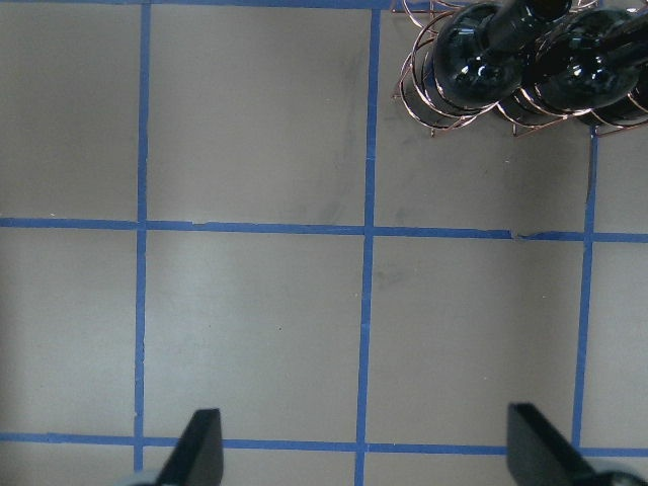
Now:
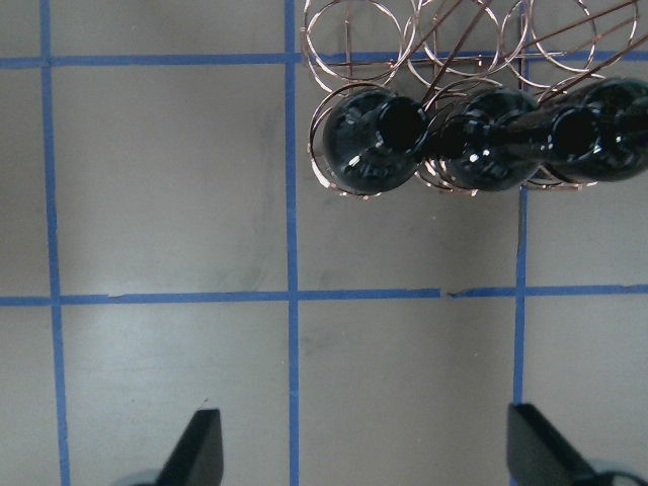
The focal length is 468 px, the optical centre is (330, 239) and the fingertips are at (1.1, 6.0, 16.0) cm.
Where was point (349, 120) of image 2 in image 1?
[463, 32]
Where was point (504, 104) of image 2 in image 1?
[607, 19]
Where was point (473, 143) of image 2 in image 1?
[579, 56]
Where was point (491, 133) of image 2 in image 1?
[601, 42]
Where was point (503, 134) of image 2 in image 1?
[613, 42]
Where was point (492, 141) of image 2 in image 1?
[602, 49]
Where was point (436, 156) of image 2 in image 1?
[531, 84]
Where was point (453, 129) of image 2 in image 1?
[558, 47]
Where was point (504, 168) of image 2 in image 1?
[608, 79]
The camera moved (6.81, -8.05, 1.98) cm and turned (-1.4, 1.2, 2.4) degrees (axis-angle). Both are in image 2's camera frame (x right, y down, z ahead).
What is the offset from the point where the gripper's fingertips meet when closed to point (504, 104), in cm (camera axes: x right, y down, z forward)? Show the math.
Same point in image 1: (607, 19)
Lens distortion: small
With the camera's turn undone = (607, 19) rotated by (1.4, -1.2, -2.4) degrees = (588, -4)
Disparity in y = -4 - 104 = -108 px
Pixels from centre = -4 - 239 = -243 px
Depth = (focal length · move down - pixels from centre · move ahead) / disparity = (468 · (-8.05) - (-243) · 1.98) / (-108) = (-3767.4 - (-481.14)) / (-108) = -3286.26 / (-108) = 30.4 cm
Right of the camera = (x - centre x) · depth / focal length = (504 - 330) · 30.4 / 468 = 11.3 cm
Down from the camera = (y - centre y) · depth / focal length = (104 - 239) · 30.4 / 468 = -8.8 cm
Offset = (right, down, depth) - fingertips = (11.3, -8.8, 30.4) - (1.1, 6.0, 16.0) = (10.2, -14.8, 14.4) cm
Would closing now pinch that exact spot? no
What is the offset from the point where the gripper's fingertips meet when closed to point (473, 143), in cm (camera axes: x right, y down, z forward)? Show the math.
Same point in image 1: (579, 56)
Lens distortion: small
With the camera's turn undone = (579, 56) rotated by (1.4, -1.2, -2.4) degrees = (561, 35)
Disparity in y = 35 - 143 = -108 px
Pixels from centre = 35 - 239 = -204 px
Depth = (focal length · move down - pixels from centre · move ahead) / disparity = (468 · (-8.05) - (-204) · 1.98) / (-108) = (-3767.4 - (-403.92)) / (-108) = -3363.48 / (-108) = 31.1 cm
Right of the camera = (x - centre x) · depth / focal length = (473 - 330) · 31.1 / 468 = 9.5 cm
Down from the camera = (y - centre y) · depth / focal length = (143 - 239) · 31.1 / 468 = -6.4 cm
Offset = (right, down, depth) - fingertips = (9.5, -6.4, 31.1) - (1.1, 6.0, 16.0) = (8.4, -12.4, 15.1) cm
Would closing now pinch that exact spot? no
